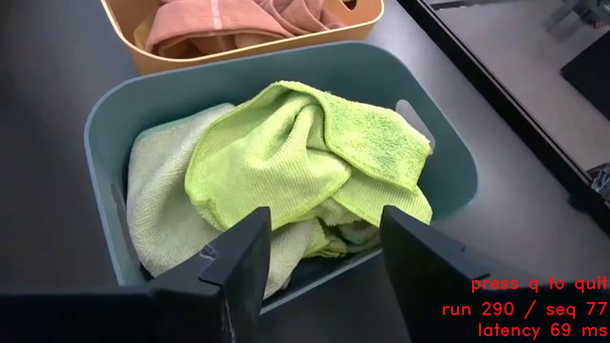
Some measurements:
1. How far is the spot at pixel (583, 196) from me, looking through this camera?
17.4 inches.
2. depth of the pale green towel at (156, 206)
8.0 inches.
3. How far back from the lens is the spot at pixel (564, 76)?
94.9 inches.
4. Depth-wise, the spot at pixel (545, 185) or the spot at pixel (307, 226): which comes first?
The spot at pixel (307, 226).
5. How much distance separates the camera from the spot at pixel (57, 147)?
12.0 inches.
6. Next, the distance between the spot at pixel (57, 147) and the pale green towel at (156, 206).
7.3 inches.
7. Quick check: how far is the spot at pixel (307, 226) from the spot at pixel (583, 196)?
17.7 inches.
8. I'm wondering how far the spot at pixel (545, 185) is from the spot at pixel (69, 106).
24.4 inches.
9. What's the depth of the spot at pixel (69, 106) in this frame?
12.9 inches.
